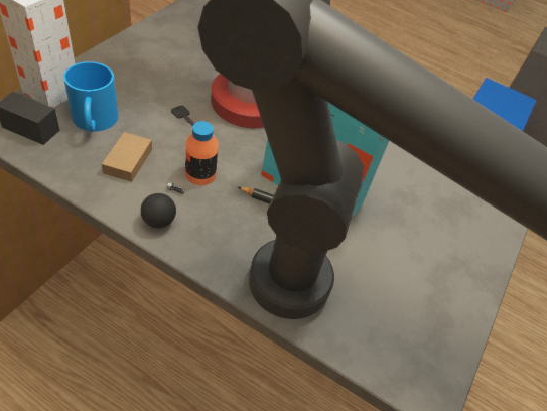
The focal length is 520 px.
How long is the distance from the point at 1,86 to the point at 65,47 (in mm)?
387

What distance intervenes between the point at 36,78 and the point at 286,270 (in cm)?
53.5

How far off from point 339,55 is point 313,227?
199 mm

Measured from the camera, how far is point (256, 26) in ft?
1.34

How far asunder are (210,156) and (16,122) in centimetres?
31.6

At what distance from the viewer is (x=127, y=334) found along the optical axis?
1589mm

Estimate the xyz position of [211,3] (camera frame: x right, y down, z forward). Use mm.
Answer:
(-49, -157, 408)

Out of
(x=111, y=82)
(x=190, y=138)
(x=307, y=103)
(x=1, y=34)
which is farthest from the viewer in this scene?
(x=1, y=34)

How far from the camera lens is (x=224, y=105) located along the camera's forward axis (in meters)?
0.92

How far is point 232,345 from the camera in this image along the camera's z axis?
1.61 meters

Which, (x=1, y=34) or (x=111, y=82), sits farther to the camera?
(x=1, y=34)

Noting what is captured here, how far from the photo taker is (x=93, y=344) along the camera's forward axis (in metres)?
1.56

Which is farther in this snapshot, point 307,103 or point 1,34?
point 1,34

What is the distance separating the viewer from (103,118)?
86.6cm

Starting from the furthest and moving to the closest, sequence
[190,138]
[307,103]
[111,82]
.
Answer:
1. [111,82]
2. [190,138]
3. [307,103]

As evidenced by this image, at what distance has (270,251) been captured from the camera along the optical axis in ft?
2.39

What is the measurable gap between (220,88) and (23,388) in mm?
1062

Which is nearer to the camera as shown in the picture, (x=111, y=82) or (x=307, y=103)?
(x=307, y=103)

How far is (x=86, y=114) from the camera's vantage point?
81.1cm

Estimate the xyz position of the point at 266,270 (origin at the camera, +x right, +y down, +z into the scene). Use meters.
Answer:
(-0.009, 0.089, 0.706)

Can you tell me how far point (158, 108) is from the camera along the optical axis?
940 mm

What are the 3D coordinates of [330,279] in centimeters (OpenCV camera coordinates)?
(7.9, 10.2, 71.1)

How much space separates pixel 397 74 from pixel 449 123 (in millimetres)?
60
